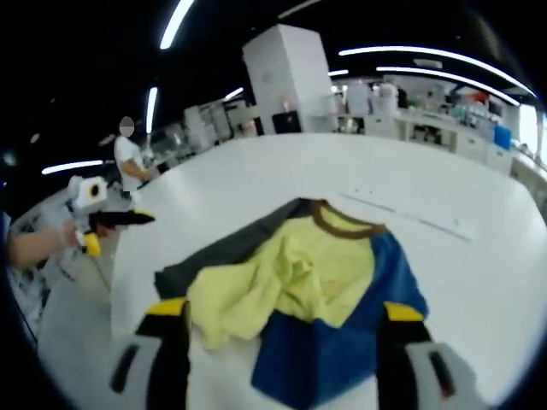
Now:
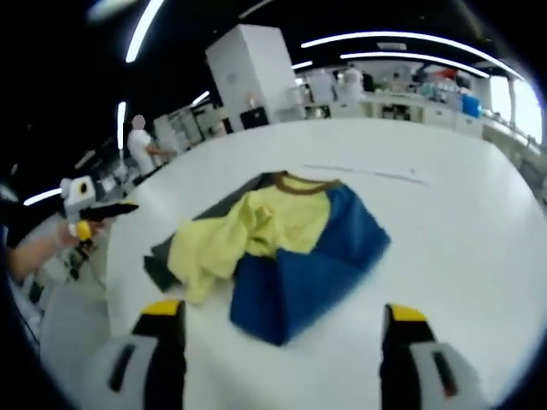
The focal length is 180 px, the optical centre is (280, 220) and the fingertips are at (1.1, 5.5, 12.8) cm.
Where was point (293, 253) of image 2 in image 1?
[332, 328]
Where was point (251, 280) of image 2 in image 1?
[280, 343]
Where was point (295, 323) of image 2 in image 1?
[323, 397]
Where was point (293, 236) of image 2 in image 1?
[330, 293]
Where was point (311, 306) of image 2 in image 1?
[342, 384]
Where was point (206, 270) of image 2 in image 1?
[230, 332]
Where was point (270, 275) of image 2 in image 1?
[301, 340]
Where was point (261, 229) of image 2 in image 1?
[297, 283]
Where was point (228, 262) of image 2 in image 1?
[255, 326]
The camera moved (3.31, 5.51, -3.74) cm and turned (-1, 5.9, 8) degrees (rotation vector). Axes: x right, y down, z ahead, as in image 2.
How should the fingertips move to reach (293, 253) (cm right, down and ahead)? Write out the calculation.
Same point in image 1: (332, 328)
Lens distortion: too large to triangulate
Depth by eye ~ 18.0 cm
Right of the camera = (x - centre x) * depth / focal length = (293 - 280) * 18.0 / 180 = 1.3 cm
Down from the camera = (y - centre y) * depth / focal length = (253 - 220) * 18.0 / 180 = 3.3 cm
From the fingertips = (right, down, depth) - fingertips = (1.3, 3.3, 18.0) - (1.1, 5.5, 12.8) = (0.2, -2.2, 5.2) cm
Between the fingers? no
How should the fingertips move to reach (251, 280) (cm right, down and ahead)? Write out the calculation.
Same point in image 1: (280, 343)
Lens distortion: too large to triangulate
Depth by eye ~ 18.7 cm
Right of the camera ~ -3.2 cm
Down from the camera ~ 6.6 cm
From the fingertips = (right, down, depth) - fingertips = (-3.2, 6.6, 18.7) - (1.1, 5.5, 12.8) = (-4.3, 1.1, 5.9) cm
Between the fingers? no
